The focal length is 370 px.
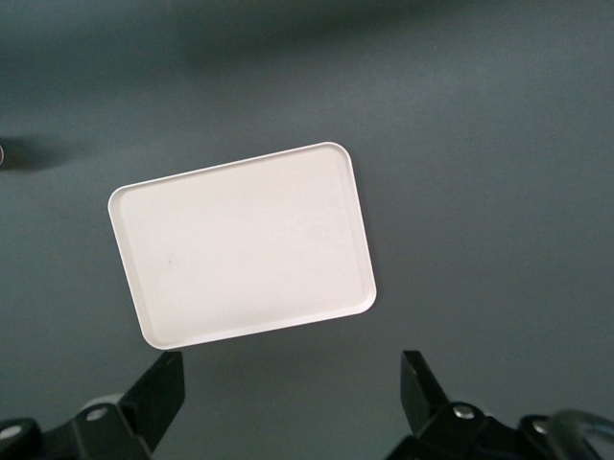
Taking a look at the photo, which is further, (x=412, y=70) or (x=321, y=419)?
(x=321, y=419)

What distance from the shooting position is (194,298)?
589 mm

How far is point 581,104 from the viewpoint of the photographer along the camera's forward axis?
1.783ft

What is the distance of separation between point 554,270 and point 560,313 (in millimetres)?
72

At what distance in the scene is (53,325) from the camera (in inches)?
23.55

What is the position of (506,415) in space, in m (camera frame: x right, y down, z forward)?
(0.322, 0.307, 0.606)

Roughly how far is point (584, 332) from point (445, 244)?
0.271 m

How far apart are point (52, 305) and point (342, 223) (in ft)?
1.600

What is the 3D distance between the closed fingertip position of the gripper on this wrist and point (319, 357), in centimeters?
47.0

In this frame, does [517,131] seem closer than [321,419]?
Yes

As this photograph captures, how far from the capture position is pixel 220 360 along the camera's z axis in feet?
1.973

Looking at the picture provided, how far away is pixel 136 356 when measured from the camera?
603 mm

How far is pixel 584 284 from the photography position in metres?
0.577

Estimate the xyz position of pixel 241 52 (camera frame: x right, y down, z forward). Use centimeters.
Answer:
(-10.3, -26.2, 54.0)

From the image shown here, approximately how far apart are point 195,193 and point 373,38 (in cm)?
35.0

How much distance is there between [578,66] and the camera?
0.537m

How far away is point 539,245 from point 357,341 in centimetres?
32.2

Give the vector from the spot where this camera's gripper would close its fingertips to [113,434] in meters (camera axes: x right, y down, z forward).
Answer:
(-0.039, -0.003, -0.065)

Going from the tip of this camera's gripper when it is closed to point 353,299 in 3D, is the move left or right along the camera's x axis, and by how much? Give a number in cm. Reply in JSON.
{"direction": "right", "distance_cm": 7.6}

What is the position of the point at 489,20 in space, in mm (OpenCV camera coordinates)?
(258, -305, 530)

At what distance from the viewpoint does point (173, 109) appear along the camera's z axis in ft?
1.810

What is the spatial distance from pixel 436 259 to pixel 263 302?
279 millimetres

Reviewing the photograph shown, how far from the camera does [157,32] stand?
21.17 inches

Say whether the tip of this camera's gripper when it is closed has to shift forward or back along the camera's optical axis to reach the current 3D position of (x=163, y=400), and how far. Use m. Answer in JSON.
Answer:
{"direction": "back", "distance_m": 0.030}
